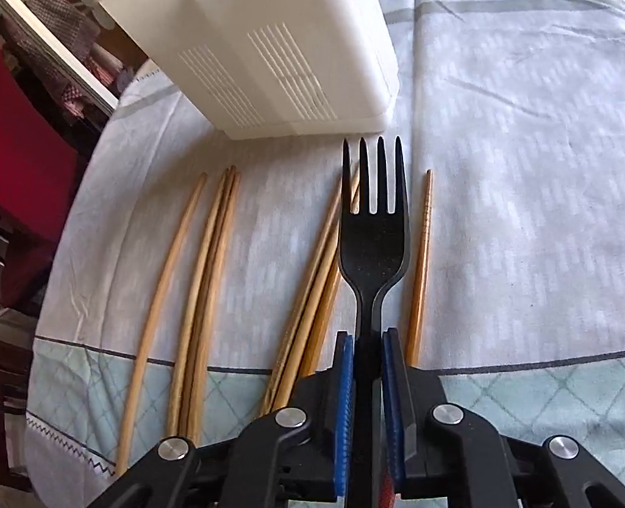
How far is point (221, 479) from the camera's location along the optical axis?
68 millimetres

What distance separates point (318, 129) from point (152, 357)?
0.628ft

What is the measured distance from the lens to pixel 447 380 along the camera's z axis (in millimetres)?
157

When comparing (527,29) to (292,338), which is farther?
(527,29)

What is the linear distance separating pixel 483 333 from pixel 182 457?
14.0cm

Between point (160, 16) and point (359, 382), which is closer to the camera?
point (359, 382)

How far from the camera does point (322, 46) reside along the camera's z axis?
0.548 ft

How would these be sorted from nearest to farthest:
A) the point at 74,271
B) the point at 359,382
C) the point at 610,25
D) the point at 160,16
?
1. the point at 359,382
2. the point at 160,16
3. the point at 610,25
4. the point at 74,271

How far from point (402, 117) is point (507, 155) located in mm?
73

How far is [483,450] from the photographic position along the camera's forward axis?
0.063 m

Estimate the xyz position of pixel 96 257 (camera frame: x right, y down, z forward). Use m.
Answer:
(-0.204, 0.003, 0.312)

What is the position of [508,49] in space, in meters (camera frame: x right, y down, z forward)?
(0.137, -0.150, 0.215)

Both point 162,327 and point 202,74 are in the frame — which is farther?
point 162,327

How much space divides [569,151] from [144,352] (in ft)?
0.981

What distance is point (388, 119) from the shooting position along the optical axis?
223 mm

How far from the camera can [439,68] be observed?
0.230m

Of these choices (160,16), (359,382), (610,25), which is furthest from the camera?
(610,25)

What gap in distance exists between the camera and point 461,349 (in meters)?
0.160

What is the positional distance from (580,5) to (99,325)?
0.490 meters

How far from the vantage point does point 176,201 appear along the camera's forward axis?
0.287 m

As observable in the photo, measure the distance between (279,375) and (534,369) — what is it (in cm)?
12.6

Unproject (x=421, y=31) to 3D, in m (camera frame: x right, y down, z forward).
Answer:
(0.082, -0.179, 0.254)

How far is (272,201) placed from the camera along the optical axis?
24.2 cm
